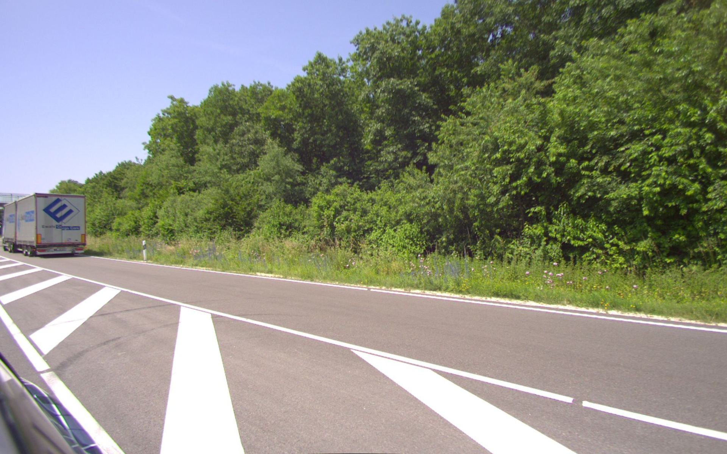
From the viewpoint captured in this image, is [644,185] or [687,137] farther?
[644,185]

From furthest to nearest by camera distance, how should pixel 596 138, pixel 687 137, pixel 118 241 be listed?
pixel 118 241 > pixel 596 138 > pixel 687 137

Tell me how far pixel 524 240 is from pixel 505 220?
114 cm

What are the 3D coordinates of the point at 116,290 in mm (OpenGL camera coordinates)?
(-6314, -1651, -9871)

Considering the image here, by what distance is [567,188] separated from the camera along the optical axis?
1187 centimetres

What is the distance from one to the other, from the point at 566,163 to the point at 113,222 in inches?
1662

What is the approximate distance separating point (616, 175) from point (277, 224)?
15.7 meters

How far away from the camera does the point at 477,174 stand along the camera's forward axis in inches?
503

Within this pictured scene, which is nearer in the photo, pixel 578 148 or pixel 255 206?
pixel 578 148

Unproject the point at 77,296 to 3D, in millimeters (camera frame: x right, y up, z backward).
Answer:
(-6760, -1646, -9093)

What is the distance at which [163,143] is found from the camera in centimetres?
4475

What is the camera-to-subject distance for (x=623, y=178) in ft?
34.5

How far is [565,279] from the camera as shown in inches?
378

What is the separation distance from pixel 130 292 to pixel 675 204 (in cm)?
1367

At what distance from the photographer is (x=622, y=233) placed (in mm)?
10392

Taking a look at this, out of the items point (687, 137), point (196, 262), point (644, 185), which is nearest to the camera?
point (687, 137)

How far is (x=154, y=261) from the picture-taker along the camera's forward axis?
20.5 m

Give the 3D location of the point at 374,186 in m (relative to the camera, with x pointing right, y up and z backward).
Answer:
(1.40, 3.28, -32.52)

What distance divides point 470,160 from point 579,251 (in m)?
4.37

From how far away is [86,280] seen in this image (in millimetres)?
12045

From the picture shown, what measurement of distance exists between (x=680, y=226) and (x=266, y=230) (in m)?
18.2

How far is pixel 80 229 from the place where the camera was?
23863 mm
